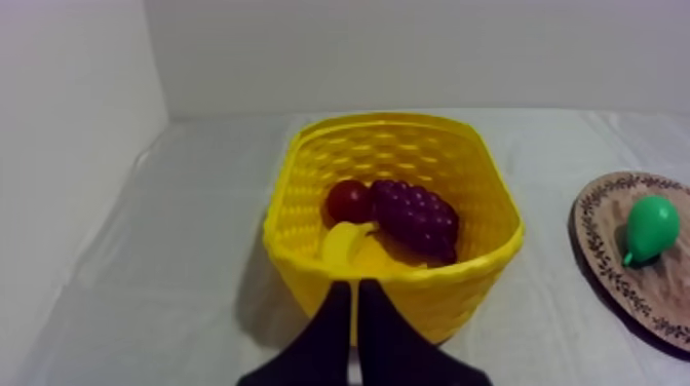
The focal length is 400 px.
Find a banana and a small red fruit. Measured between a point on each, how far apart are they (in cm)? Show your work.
Banana: pixel (349, 246), depth ≈ 37.2 cm
Small red fruit: pixel (347, 200), depth ≈ 40.7 cm
Offset across the image ≈ 4.3 cm
Depth offset = 40.7 − 37.2 = 3.5 cm
Total distance = √(offset across the image² + depth offset²) = √(4.3² + 3.5²) = 5.5 cm
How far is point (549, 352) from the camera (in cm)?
28.1
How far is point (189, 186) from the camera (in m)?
0.533
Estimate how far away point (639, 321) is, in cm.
27.4
